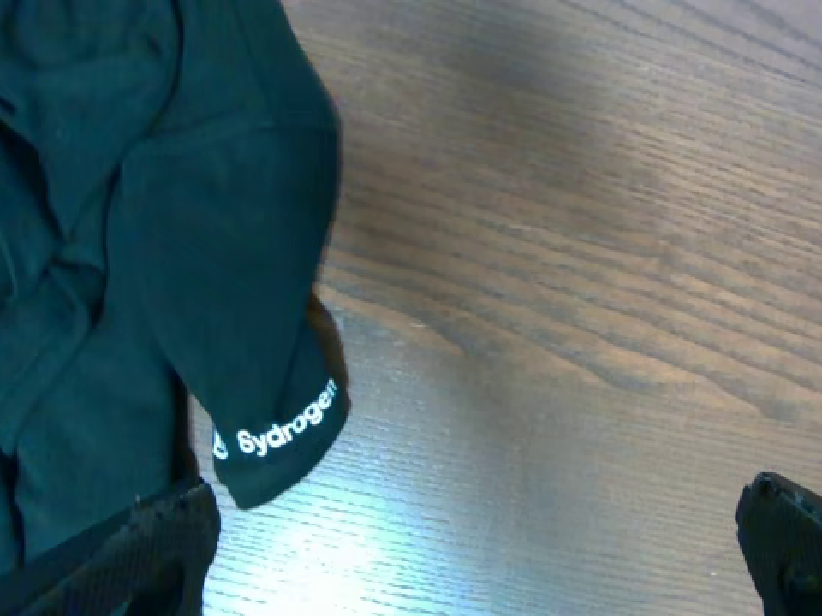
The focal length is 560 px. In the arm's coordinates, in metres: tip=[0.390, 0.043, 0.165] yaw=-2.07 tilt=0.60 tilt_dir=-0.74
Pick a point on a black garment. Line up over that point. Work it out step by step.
Black garment: pixel (136, 129)
Where the gripper would land: (421, 423)
Error right in the picture ≈ -0.130 m
Error up in the picture ≈ 0.130 m
Picture right, in the arm's axes = (cos(yaw), sin(yaw)) = (cos(-2.07), sin(-2.07)) = (-0.479, -0.878)
Picture up, in the arm's axes = (-sin(yaw), cos(yaw)) = (0.878, -0.479)
Move = error right × picture right + error up × picture up = -0.130 × (-0.479, -0.878) + 0.130 × (0.878, -0.479) = (0.176, 0.052) m
New position = tip + move = (0.390, 0.043) + (0.176, 0.052) = (0.566, 0.095) m
Length of the move = √(0.176² + 0.052²) = 0.184 m
Lined up before the move (within 0.02 m)? 0.184 ≥ 0.02, so no
